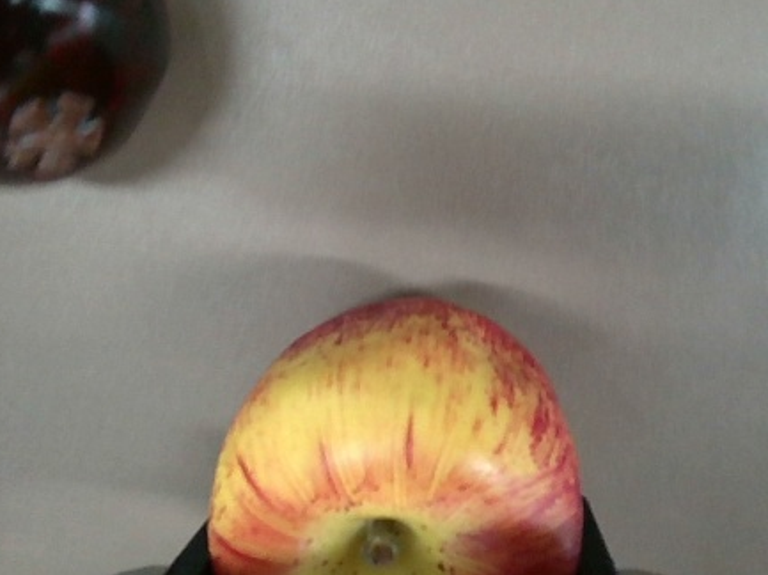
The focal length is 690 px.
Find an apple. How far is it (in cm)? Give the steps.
Location: (396, 510)
Edges: (211, 501), (580, 501)
Size in the image = 580 - 211 = 369 px
Actual size ≈ 6.5 cm
Distance from the camera = focal length * actual size / size in the image = 690 * 6.5 / 369 = 12.2 cm
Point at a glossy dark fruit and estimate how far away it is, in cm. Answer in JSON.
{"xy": [22, 23], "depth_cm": 10.7}
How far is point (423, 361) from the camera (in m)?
0.12
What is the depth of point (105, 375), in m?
0.17
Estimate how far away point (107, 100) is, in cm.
11.9
